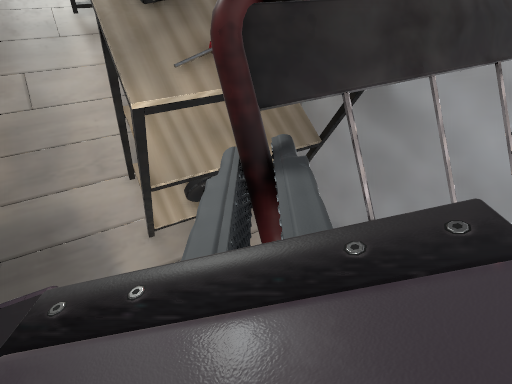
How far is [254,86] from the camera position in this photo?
0.155 metres

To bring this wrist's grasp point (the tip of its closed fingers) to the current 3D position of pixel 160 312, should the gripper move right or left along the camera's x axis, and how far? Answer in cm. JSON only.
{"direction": "left", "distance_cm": 2.3}

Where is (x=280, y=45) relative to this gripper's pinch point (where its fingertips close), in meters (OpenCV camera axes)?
(0.009, -0.055, -0.025)

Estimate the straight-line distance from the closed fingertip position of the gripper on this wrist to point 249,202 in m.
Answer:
0.034

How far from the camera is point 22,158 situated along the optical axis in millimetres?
1134

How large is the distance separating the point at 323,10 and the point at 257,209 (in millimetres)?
112

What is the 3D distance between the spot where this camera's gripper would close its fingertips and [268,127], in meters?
0.805

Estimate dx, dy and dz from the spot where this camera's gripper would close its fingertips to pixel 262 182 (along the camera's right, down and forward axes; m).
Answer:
(0.000, 0.014, -0.030)

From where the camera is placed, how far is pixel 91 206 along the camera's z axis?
44.15 inches

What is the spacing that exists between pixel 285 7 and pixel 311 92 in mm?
44

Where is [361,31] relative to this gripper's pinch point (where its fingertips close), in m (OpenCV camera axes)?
(0.057, -0.073, -0.004)

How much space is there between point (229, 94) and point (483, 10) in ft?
0.676

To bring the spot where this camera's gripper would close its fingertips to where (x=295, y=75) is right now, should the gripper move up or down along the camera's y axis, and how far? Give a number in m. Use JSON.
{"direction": "up", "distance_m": 0.041}

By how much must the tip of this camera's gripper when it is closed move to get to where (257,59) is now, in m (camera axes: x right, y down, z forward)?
(-0.002, -0.046, -0.030)

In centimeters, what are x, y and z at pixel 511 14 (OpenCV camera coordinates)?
(19.2, -13.3, 23.9)

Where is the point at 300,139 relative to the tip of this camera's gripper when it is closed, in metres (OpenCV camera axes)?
(0.133, -0.143, 0.795)

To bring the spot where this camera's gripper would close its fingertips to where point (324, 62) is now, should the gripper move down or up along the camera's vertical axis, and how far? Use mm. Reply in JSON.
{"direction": "up", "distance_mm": 51}

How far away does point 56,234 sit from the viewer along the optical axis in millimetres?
1054

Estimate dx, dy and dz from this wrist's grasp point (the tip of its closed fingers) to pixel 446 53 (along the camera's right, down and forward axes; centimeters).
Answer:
(12.3, -7.3, 2.6)

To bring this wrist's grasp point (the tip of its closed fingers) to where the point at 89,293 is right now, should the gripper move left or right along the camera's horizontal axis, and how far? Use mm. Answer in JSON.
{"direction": "left", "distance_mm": 44}
